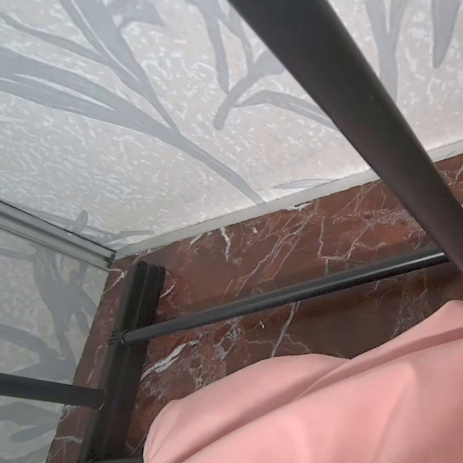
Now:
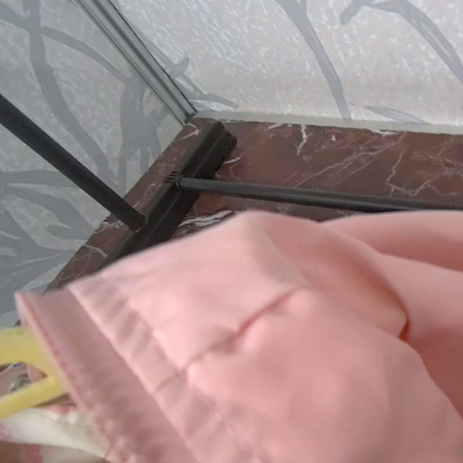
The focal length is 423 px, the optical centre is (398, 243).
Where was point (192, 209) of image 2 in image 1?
[147, 357]
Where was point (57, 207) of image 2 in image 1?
[12, 412]
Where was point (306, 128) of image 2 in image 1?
[226, 230]
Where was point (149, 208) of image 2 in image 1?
[105, 376]
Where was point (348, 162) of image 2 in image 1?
[276, 250]
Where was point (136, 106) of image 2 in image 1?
[52, 276]
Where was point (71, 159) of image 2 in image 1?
[4, 378]
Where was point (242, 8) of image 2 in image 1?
[117, 151]
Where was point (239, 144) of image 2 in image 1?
[169, 271]
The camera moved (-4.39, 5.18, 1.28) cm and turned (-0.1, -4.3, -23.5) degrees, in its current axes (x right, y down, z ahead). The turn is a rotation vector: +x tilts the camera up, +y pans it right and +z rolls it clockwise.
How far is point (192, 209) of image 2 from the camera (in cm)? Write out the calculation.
Same point in image 1: (147, 357)
Lens distortion: small, but non-square pixels can throw off triangulation
Depth: about 61.9 cm
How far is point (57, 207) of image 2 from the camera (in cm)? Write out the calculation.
Same point in image 1: (12, 412)
Lens distortion: small, but non-square pixels can throw off triangulation
Depth: about 69.7 cm
